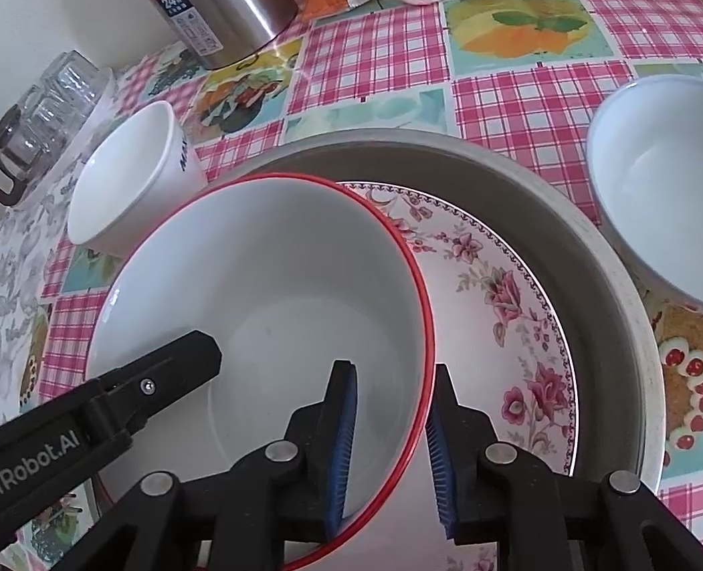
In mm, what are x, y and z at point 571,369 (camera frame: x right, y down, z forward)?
(62, 25, 104)

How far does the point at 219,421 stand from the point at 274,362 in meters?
0.034

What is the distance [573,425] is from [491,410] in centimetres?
3.6

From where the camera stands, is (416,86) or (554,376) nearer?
(554,376)

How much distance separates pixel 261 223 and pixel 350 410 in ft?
0.229

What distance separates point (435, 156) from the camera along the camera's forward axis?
0.505 ft

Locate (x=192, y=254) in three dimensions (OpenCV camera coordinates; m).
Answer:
(-0.057, -0.011, 0.140)

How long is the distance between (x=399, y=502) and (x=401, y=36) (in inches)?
12.10

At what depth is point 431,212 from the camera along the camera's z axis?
0.483ft

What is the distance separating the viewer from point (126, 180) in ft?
0.974

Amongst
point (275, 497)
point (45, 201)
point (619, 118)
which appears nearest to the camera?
point (275, 497)

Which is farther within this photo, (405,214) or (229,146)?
(229,146)

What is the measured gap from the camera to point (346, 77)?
0.911 ft

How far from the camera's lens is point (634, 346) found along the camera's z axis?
0.322 feet

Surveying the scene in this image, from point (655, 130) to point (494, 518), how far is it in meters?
0.172

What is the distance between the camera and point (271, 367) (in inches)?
6.25

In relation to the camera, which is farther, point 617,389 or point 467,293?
point 467,293

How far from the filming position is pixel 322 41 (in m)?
0.315

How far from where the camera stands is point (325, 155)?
0.175m

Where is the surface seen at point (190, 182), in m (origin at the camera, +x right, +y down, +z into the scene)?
(-0.109, -0.067, 0.254)

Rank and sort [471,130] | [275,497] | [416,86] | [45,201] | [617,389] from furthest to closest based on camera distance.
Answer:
[45,201]
[416,86]
[471,130]
[617,389]
[275,497]

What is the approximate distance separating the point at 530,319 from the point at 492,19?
0.252m

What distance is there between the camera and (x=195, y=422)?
14.8 cm
